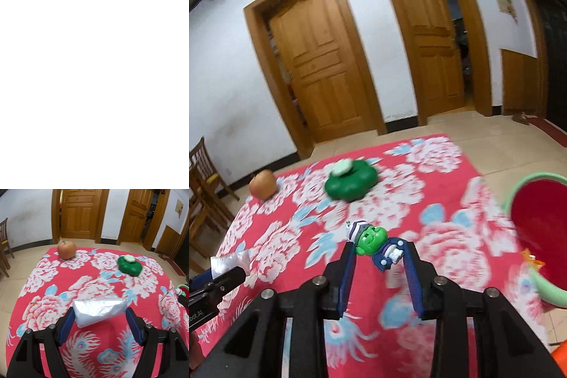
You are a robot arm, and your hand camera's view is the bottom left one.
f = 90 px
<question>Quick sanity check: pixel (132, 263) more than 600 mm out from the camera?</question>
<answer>no</answer>
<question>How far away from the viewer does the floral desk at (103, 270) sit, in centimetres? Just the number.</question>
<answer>28.0</answer>
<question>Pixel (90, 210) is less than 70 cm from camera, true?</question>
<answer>no</answer>
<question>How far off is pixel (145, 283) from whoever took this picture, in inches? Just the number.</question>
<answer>10.3</answer>
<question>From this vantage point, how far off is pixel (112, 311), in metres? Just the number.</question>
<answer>0.111</answer>
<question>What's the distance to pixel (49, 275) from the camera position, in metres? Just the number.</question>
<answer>0.248</answer>
